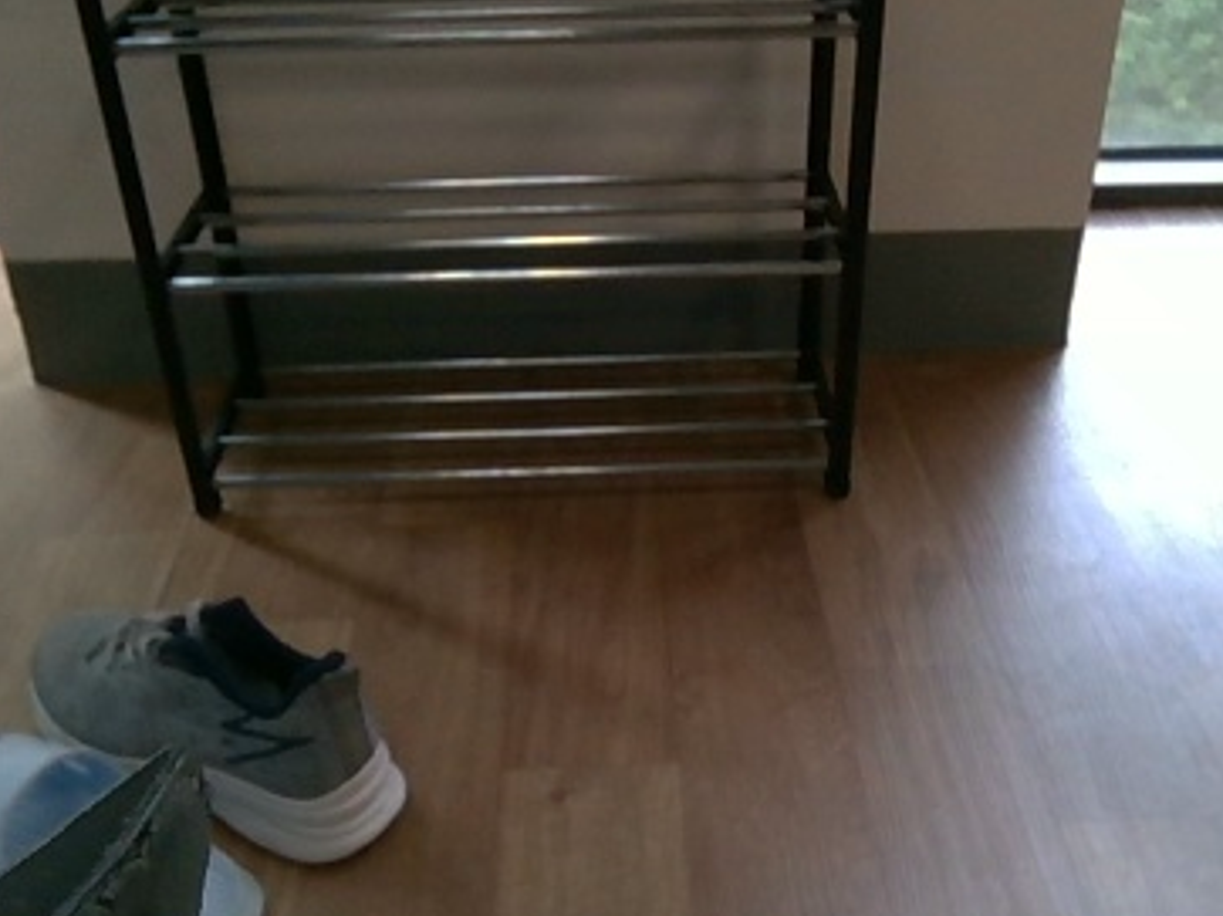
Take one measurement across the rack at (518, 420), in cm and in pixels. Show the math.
True size ≈ 53.7 cm
Opposite edges: (96, 92), (876, 92)
Size in the image = 876 - 96 = 780 px
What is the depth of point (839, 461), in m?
1.064
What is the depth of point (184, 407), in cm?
104.7
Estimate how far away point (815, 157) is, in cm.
116.5
